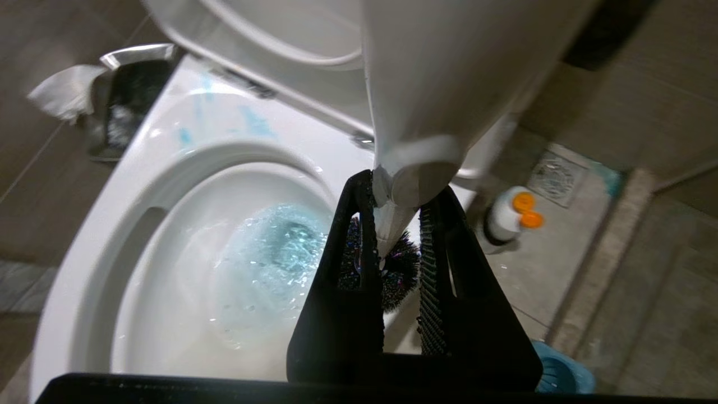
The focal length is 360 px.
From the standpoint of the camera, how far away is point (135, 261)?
46.2cm

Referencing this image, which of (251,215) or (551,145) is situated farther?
(551,145)

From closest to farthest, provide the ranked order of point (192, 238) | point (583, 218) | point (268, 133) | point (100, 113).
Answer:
point (268, 133) → point (192, 238) → point (100, 113) → point (583, 218)

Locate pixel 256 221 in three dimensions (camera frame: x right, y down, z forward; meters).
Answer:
(-0.160, 0.029, 0.554)

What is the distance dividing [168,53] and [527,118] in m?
0.710

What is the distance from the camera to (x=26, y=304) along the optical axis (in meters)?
0.688

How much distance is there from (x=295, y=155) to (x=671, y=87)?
535mm

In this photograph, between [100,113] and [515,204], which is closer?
[515,204]

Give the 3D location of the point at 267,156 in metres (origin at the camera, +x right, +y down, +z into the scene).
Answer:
(-0.115, -0.057, 0.444)

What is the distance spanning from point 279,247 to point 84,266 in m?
0.257

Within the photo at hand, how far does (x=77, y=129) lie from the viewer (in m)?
0.681

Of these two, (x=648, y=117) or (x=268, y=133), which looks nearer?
(x=268, y=133)

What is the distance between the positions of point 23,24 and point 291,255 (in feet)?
1.743

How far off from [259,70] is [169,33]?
0.135 meters

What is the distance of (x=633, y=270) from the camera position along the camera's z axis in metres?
0.690

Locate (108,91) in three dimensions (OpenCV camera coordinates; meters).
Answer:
(-0.436, -0.192, 0.616)

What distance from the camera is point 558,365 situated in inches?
21.71

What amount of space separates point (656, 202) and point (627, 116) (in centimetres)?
23.7

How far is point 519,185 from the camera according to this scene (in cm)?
78.8

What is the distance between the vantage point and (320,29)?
0.887ft

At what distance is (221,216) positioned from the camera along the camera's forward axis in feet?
1.739

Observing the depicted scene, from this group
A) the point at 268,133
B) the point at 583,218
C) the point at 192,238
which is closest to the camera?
the point at 268,133

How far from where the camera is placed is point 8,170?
2.030 feet
